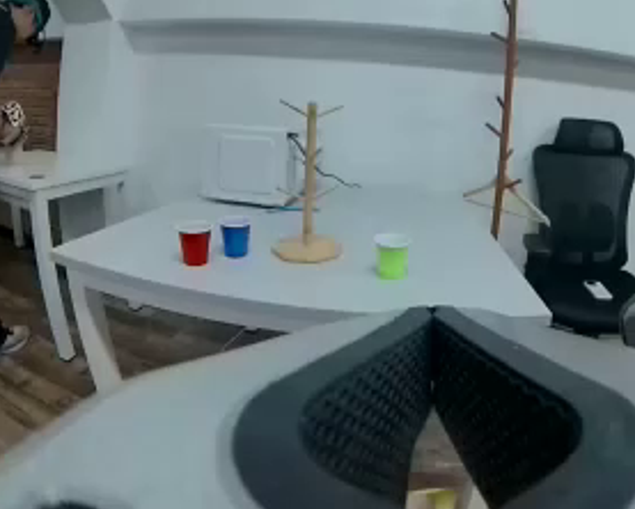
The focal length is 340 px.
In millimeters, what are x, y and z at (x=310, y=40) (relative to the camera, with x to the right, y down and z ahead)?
(-82, -992, 1455)

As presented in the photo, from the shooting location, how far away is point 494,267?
2.367 feet

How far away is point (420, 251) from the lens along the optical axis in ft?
2.744

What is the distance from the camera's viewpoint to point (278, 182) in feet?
3.659

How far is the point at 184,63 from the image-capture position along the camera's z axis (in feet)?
5.427

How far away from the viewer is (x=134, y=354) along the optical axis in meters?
1.704

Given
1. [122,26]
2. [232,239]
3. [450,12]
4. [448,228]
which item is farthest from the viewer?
[122,26]

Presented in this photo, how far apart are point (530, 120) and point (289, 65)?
1.212 meters

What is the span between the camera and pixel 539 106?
4.221 ft

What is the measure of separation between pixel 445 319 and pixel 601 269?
68.93 inches

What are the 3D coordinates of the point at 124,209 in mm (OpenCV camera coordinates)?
(-999, -179, 1806)

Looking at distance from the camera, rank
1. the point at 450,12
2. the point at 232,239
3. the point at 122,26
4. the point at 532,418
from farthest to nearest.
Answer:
the point at 122,26
the point at 450,12
the point at 232,239
the point at 532,418

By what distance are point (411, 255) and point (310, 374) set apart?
75.7 cm

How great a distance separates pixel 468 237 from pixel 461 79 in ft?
2.969

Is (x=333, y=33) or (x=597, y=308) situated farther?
(x=333, y=33)

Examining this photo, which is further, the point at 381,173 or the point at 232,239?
the point at 381,173

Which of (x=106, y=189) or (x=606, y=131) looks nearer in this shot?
(x=606, y=131)

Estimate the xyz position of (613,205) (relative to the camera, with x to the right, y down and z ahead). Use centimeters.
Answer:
(133.4, -13.8, 121.9)

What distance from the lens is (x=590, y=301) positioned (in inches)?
43.44

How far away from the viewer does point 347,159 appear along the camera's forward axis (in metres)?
1.604

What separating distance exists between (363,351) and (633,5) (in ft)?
6.421

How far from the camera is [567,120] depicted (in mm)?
1235

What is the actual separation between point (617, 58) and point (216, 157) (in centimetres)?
183.0
